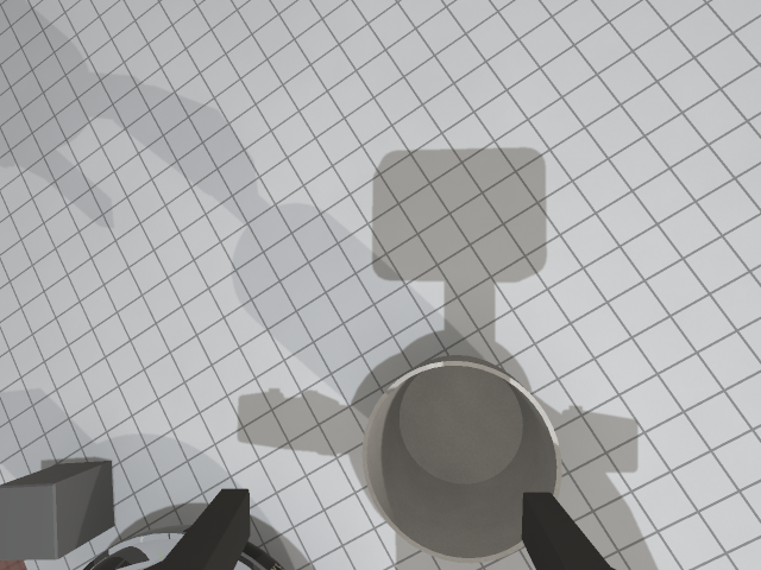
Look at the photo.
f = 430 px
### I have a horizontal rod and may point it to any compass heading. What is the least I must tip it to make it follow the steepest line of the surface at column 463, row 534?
Around 89 deg.

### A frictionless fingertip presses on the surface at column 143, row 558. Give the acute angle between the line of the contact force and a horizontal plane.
Around 54 deg.

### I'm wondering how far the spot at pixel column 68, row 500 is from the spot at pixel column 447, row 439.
Around 17.7 cm.

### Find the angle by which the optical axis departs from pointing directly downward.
Around 12 deg.

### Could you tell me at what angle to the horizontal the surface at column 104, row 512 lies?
Around 90 deg.

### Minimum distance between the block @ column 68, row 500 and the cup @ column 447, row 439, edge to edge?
Around 15.1 cm.

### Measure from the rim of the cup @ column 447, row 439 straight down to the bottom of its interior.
Around 5.1 cm.

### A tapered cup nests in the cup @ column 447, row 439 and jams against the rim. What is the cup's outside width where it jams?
Around 5.8 cm.

